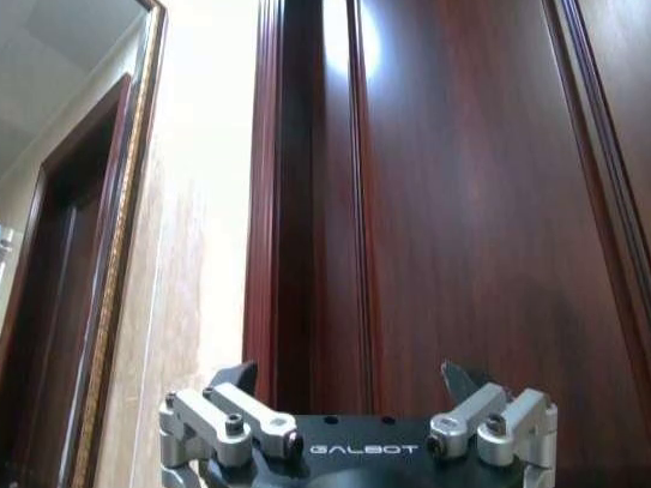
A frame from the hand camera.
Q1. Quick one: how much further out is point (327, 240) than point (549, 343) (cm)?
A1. approximately 30.6 centimeters

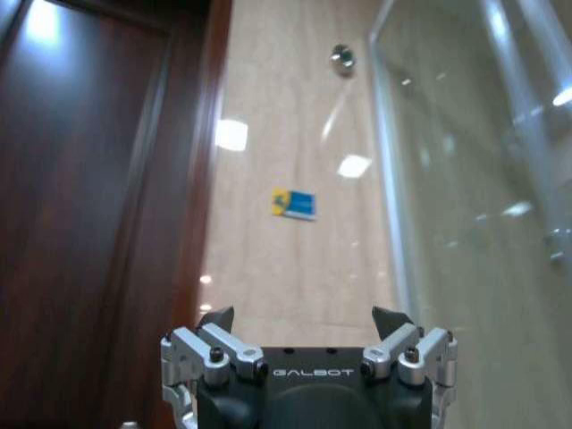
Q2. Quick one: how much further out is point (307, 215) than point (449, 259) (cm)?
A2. approximately 10.7 centimeters

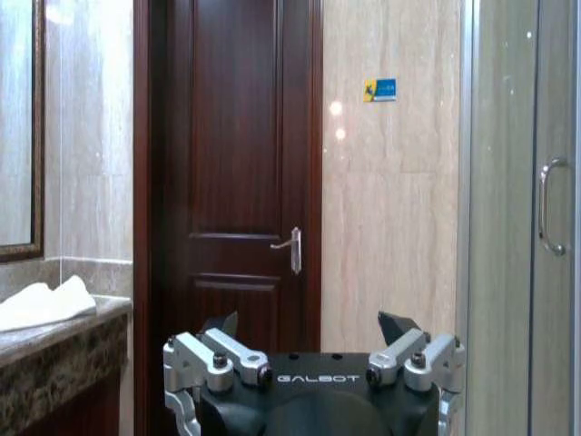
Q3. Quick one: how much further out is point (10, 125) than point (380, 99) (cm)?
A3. approximately 20.2 centimeters

